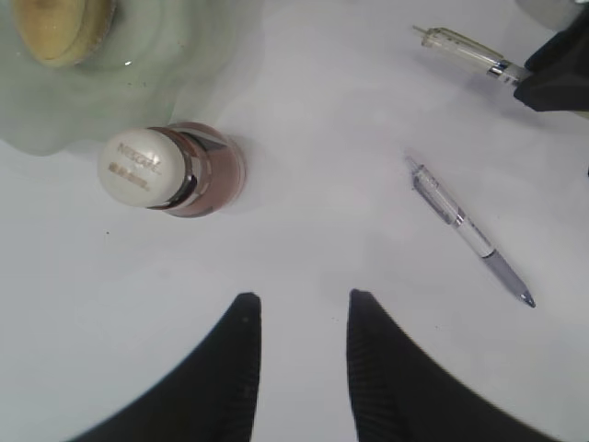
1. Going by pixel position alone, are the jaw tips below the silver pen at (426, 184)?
yes
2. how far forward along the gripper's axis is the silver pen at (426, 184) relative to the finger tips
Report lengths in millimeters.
220 mm
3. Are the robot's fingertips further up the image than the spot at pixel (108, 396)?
yes
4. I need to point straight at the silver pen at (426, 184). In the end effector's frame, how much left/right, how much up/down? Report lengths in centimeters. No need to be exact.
9 cm to the right / 3 cm down
